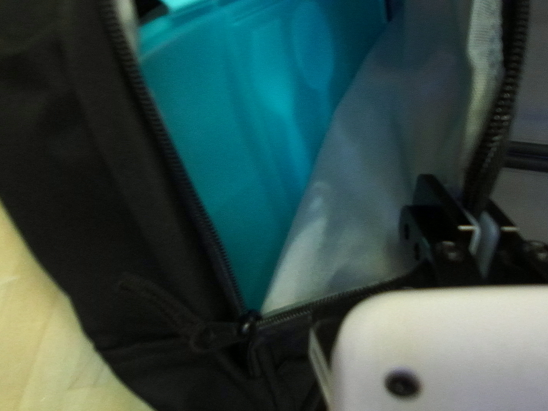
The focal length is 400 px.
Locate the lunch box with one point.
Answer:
[233, 144]

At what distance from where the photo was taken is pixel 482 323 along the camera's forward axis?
2.82 inches

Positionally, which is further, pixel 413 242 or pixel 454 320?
pixel 413 242

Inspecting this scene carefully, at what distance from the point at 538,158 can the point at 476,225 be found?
66.7cm

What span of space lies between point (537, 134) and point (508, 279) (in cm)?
67.3

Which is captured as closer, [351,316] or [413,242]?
[351,316]

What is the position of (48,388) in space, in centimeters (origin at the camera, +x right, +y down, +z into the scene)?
(-14.9, 12.2, 27.3)

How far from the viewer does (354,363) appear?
0.068 meters

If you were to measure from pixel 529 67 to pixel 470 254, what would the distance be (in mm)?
707

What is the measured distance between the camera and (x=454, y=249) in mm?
113

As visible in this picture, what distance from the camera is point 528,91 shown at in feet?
2.160

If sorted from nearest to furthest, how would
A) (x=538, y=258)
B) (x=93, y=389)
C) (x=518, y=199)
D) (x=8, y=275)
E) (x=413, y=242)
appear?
(x=538, y=258) → (x=413, y=242) → (x=8, y=275) → (x=93, y=389) → (x=518, y=199)

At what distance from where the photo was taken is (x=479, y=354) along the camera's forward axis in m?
0.066

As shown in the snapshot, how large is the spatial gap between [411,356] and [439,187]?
3.32 inches

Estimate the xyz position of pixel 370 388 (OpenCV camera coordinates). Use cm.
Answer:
(1.6, 2.9, 6.4)

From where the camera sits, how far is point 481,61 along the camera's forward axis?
4.84 inches

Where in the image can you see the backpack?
(27, 153)

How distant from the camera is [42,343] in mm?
264

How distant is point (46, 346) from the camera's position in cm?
26.6
